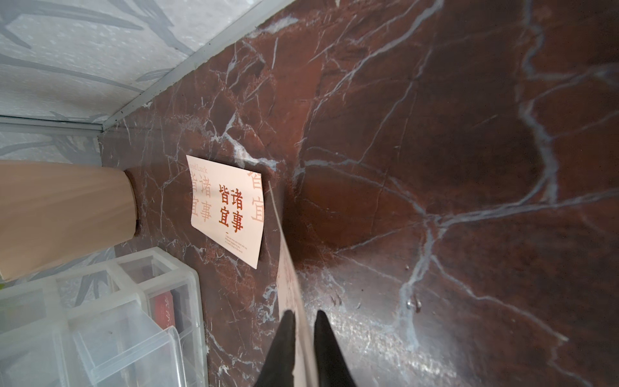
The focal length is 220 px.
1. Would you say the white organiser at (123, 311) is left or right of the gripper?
left
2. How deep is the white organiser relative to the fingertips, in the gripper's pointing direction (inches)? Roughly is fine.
4 inches
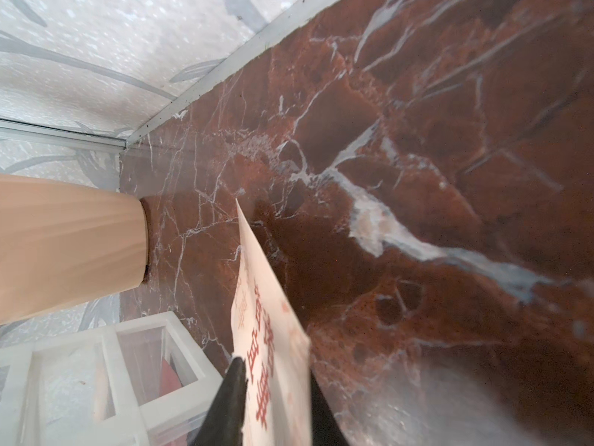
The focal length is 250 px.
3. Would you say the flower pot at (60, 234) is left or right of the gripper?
left
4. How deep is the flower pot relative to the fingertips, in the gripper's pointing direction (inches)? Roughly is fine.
9 inches
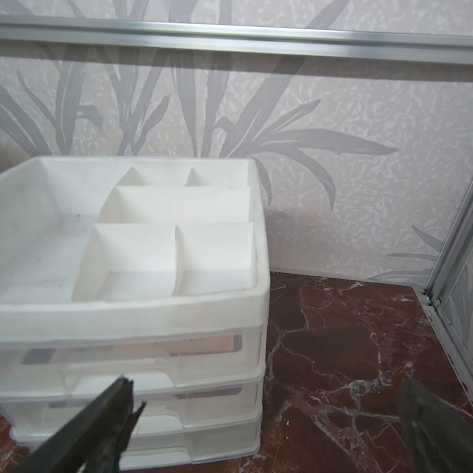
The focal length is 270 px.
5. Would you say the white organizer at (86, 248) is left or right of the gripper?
left
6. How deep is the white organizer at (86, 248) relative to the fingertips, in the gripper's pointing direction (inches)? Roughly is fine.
4 inches
